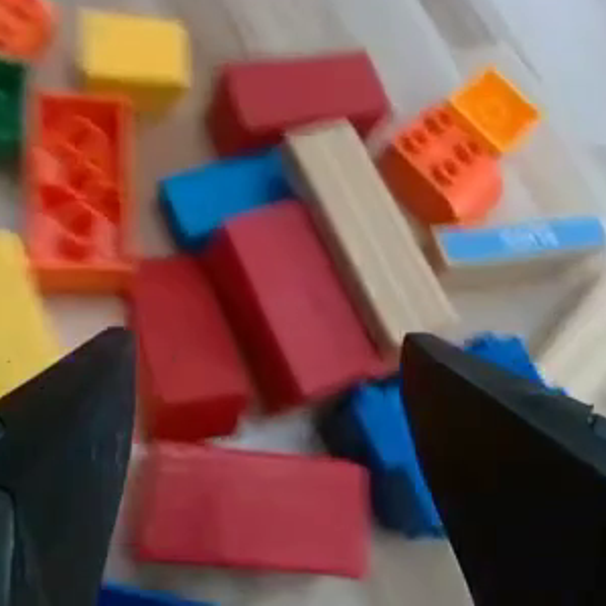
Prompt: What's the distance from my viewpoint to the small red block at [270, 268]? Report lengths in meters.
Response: The depth is 0.203 meters.

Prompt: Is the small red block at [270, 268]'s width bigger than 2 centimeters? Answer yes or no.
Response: yes

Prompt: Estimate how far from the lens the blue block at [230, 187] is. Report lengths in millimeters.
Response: Looks like 229 millimeters.

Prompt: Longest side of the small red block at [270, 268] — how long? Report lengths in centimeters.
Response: I make the small red block at [270, 268] about 6.1 centimeters.

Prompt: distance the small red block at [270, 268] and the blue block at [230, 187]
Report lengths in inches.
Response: They're about 1.6 inches apart.

